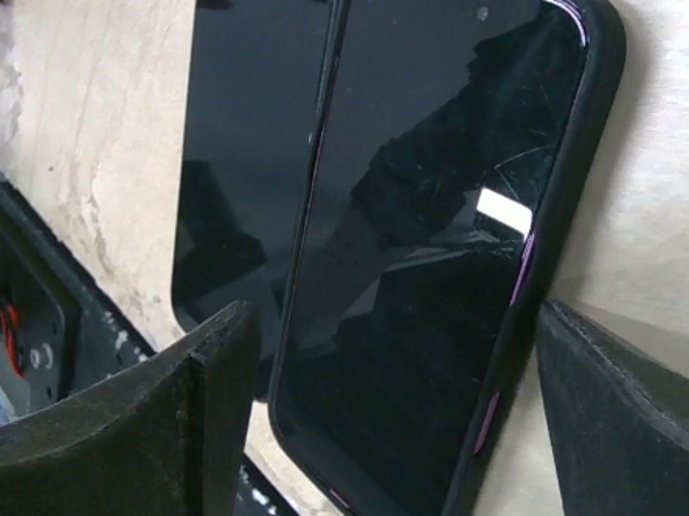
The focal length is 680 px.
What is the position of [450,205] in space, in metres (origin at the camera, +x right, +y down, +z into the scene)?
(0.024, -0.012, 0.151)

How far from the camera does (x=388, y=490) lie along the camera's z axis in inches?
7.04

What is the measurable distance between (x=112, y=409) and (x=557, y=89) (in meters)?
0.096

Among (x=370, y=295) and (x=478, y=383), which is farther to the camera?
(x=370, y=295)

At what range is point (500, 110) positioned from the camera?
13.8 centimetres

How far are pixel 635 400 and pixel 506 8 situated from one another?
0.085 meters

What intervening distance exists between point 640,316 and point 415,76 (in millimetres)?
73

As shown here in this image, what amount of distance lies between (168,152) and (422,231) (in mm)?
145

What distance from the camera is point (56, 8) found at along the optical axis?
1.082ft

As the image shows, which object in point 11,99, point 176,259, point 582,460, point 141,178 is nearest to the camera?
point 582,460

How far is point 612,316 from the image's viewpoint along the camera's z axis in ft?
0.453

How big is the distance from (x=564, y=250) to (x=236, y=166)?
113mm

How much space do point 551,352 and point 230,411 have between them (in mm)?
63

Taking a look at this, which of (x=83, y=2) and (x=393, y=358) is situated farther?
(x=83, y=2)

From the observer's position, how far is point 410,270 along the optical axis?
163 mm

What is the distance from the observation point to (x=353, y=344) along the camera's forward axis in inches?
7.16

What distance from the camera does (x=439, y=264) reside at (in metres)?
0.156

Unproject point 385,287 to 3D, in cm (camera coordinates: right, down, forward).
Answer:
(1.1, 0.7, 17.0)

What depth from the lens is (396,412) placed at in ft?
0.567

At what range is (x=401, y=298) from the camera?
166mm

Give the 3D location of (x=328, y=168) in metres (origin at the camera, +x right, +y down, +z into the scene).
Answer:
(-0.004, -0.024, 0.180)

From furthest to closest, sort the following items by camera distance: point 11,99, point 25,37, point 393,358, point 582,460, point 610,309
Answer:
1. point 11,99
2. point 25,37
3. point 393,358
4. point 610,309
5. point 582,460

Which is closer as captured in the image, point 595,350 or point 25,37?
point 595,350
